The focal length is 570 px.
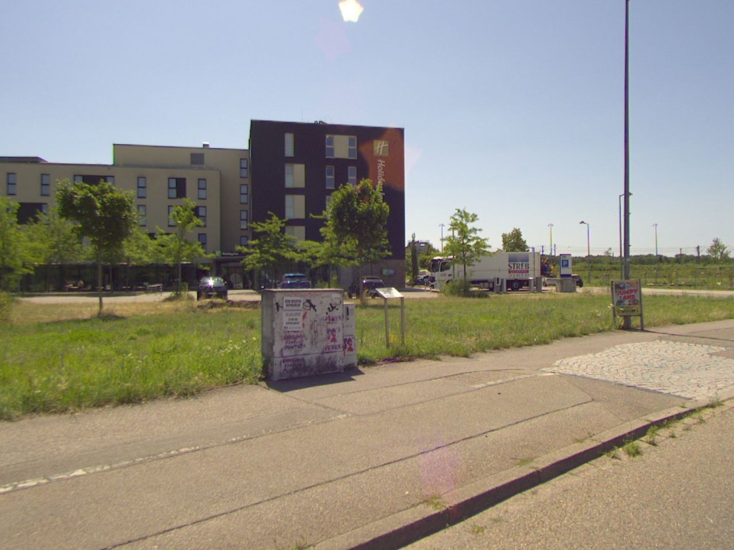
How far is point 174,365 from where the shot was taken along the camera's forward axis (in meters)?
8.13

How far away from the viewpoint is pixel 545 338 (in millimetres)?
11740

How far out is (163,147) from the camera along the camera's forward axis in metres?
65.9

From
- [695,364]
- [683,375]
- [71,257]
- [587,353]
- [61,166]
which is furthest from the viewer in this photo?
[61,166]

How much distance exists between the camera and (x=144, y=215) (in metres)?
54.6

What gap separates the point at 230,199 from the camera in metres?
67.6

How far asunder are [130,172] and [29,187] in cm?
1009

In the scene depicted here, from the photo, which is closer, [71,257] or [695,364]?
[695,364]

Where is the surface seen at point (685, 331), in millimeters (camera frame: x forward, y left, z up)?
(13270, -7411, -1267)

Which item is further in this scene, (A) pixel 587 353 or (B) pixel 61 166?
(B) pixel 61 166

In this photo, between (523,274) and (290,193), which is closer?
(523,274)

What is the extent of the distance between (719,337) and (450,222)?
2904 cm

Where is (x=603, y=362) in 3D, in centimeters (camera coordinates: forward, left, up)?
(888, -367, -132)

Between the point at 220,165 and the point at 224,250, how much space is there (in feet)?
38.8

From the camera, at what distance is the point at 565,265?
4601cm

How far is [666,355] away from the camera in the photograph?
9.82 meters

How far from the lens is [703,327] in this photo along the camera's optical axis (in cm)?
1432

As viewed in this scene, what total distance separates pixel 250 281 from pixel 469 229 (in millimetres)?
26948

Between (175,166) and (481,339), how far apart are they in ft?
200

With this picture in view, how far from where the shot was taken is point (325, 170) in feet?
188

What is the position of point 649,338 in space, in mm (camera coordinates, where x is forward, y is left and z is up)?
(12118, -5990, -1291)

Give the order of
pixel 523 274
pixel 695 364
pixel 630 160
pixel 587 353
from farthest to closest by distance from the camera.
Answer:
pixel 523 274 → pixel 630 160 → pixel 587 353 → pixel 695 364

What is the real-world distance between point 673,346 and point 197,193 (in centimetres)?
5940
